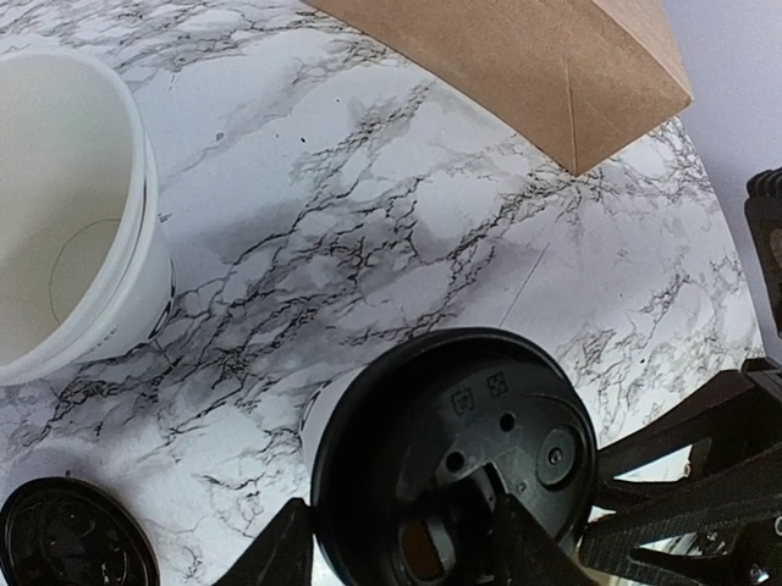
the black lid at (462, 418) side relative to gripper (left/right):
right
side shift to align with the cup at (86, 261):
left: 14.7 centimeters
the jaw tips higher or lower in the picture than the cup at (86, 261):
lower
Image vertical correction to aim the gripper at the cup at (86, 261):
up
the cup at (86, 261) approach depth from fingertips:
8.5 centimeters
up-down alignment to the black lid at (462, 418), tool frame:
up: 2.2 centimeters
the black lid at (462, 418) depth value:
9.5 centimeters
